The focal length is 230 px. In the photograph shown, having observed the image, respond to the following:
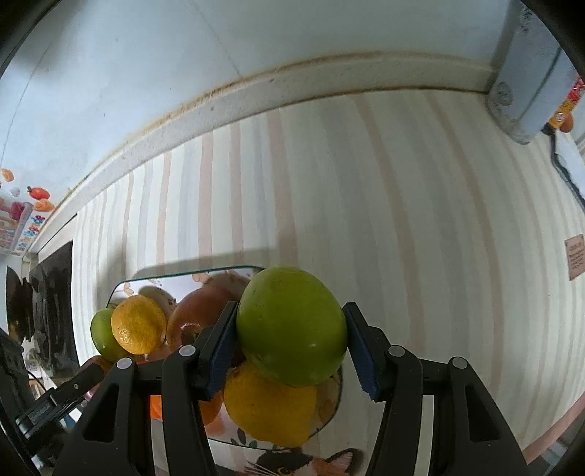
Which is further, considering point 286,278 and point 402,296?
point 402,296

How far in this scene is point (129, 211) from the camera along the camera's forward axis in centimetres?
24.9

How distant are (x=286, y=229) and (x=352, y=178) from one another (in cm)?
7.2

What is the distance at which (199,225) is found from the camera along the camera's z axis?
0.696ft

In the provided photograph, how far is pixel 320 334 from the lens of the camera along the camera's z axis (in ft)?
0.278

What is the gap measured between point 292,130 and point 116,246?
275 millimetres

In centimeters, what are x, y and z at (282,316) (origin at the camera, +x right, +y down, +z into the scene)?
(-0.3, 2.7, 8.6)

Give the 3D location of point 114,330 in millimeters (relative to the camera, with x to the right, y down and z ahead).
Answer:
(-160, 74, 149)

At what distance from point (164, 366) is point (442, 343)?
0.616 feet

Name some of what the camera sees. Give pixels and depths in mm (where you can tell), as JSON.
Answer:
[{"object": "green apple", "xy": [290, 331], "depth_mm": 84}, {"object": "lemon", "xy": [269, 407], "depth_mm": 102}, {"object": "white canister", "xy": [527, 83]}]

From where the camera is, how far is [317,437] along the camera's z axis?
0.490 ft

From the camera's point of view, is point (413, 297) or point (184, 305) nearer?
point (184, 305)

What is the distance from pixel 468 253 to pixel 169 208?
0.303 m

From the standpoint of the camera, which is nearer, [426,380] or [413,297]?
[426,380]

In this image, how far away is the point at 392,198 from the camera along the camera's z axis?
171 millimetres

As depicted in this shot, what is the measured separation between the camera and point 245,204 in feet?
0.664

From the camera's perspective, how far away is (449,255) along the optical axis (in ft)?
0.496

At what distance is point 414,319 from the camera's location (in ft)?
0.496
